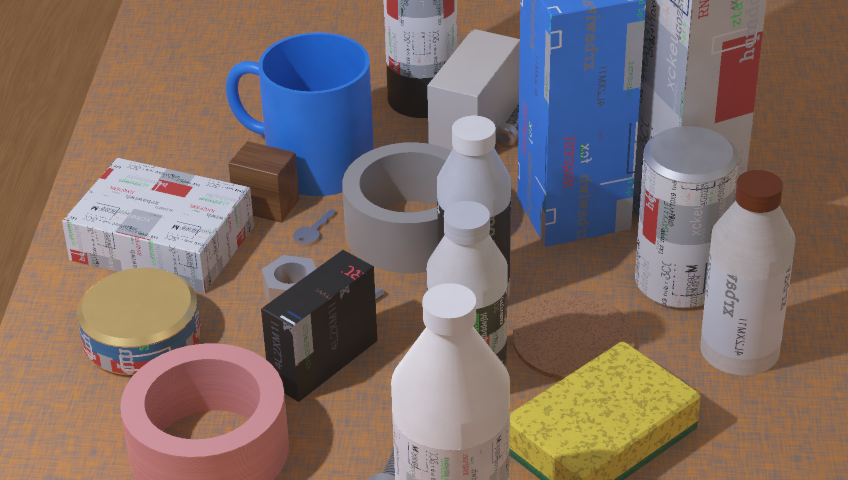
| the can seen at (137,318) z-depth | 1.26 m |
| the bottle seen at (748,278) → the mug seen at (312,116) length | 0.37 m |
| nearest to cam (point (425,341)|the bottle seen at (748,278)) | point (425,341) |
| the mug seen at (312,116) camera range | 1.37 m |
